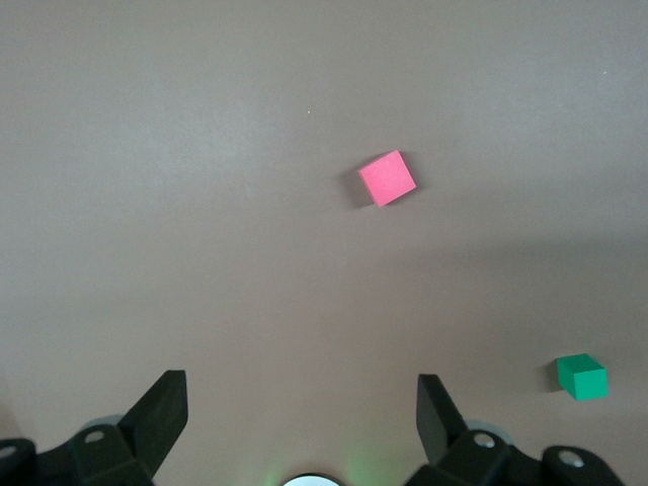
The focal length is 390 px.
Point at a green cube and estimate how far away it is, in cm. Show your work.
Location: (581, 375)
Endpoints: (579, 354), (586, 399)
Size in pixels = √((586 - 579)² + (399 - 354)²) = 46 px
Actual size ≈ 7.1 cm
Depth = focal length · actual size / size in pixels = 390 · 7.1 / 46 = 60.2 cm
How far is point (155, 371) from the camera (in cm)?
68.6
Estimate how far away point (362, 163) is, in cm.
60.1
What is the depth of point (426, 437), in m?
0.134
